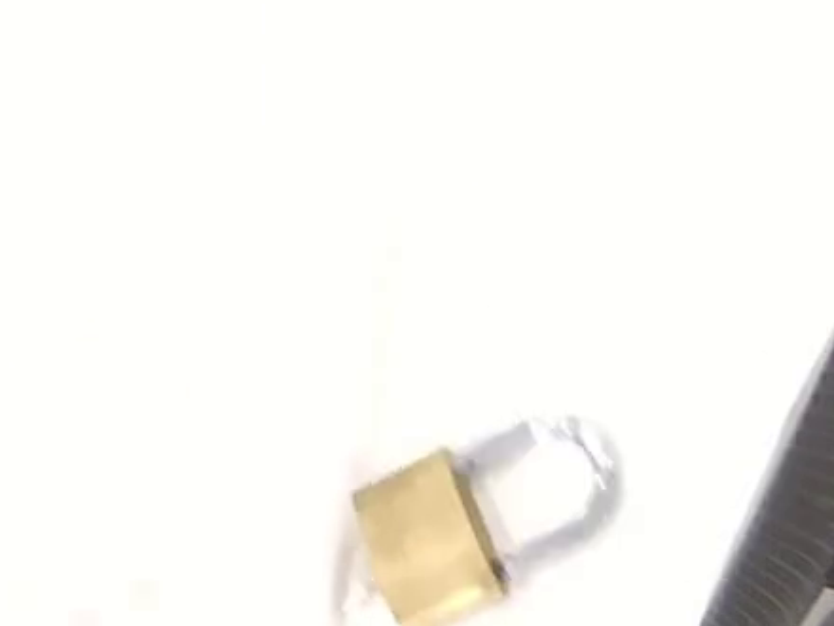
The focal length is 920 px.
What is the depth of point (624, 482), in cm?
23.8
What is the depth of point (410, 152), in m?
0.288
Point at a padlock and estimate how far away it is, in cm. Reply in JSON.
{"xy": [435, 554], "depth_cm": 25.5}
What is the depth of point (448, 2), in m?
0.291
